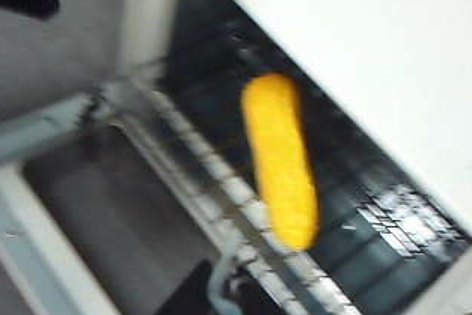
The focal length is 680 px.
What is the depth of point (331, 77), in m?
0.368
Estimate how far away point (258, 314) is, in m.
0.105
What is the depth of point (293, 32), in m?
0.387
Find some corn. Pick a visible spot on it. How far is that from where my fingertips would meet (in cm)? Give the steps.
Where the fingertips would meet: at (222, 276), depth ≈ 13.4 cm
Corn: at (269, 98), depth ≈ 46.5 cm
Forward = object depth - fingertip depth = 46.5 - 13.4 = 33.1 cm
Right of the fingertips ≈ 3.2 cm
Down from the fingertips ≈ -5.8 cm
Straight-line distance = sqrt(forward^2 + right^2 + down^2) = sqrt(33.1^2 + 3.2^2 + (-5.8)^2) = 33.8 cm
